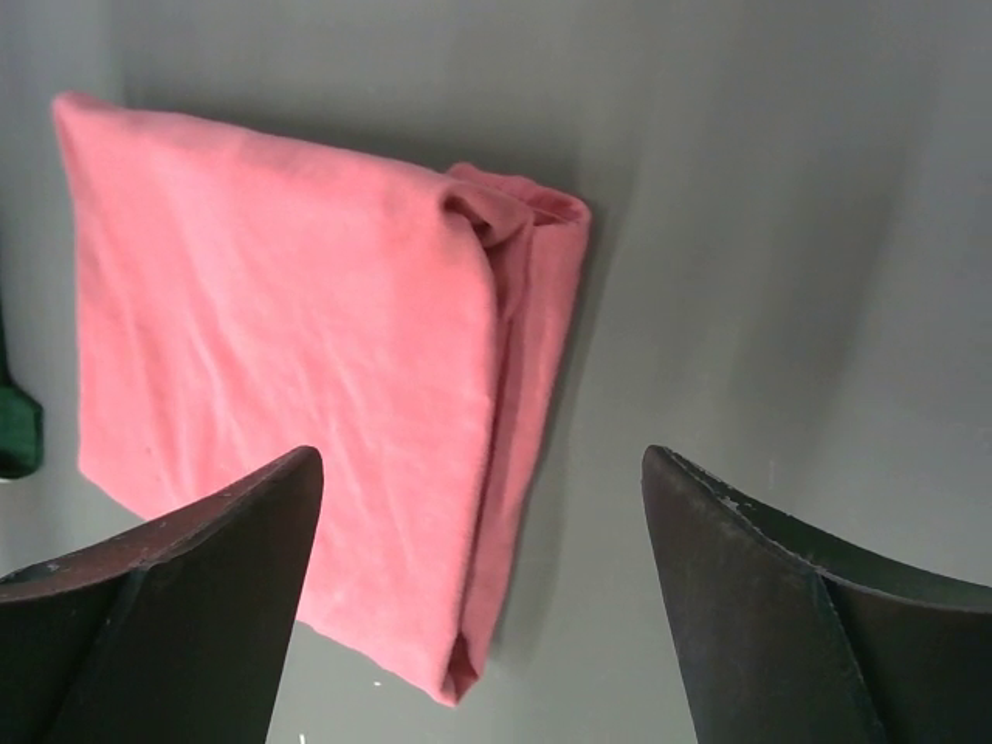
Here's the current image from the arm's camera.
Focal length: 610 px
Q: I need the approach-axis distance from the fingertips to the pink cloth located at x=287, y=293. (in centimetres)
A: Looks like 8.5 cm.
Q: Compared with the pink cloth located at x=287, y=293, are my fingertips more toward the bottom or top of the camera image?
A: The fingertips are nearer the bottom of the camera image than the pink cloth located at x=287, y=293.
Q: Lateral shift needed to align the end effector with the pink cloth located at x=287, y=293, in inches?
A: 2.8 in left to line up with the pink cloth located at x=287, y=293.
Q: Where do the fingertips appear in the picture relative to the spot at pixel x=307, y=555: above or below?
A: The fingertips appear above the spot at pixel x=307, y=555 in the picture.
